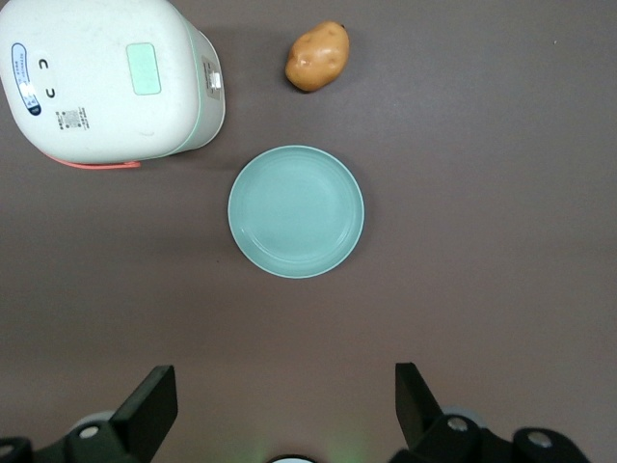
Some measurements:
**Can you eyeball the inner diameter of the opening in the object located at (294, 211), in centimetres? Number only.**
18.0

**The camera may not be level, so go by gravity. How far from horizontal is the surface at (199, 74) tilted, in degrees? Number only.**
86

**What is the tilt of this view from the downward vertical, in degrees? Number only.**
15

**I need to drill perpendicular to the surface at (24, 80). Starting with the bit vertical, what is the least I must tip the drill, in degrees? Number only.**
1

